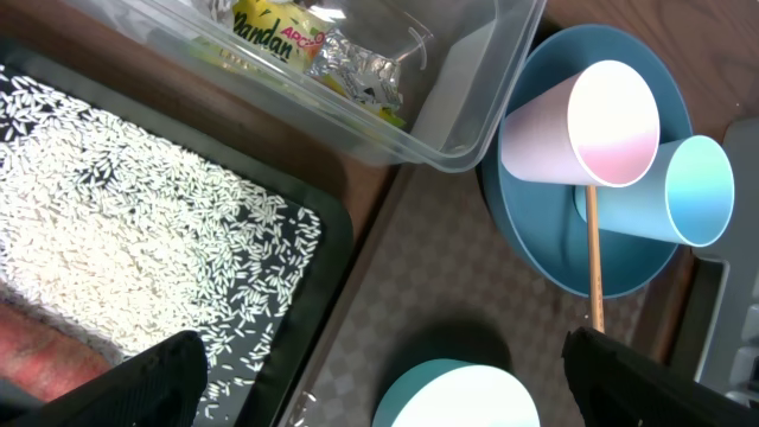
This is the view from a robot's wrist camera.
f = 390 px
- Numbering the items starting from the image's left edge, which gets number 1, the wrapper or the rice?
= the rice
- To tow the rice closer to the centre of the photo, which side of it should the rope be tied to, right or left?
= right
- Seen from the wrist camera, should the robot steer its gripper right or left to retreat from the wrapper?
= right
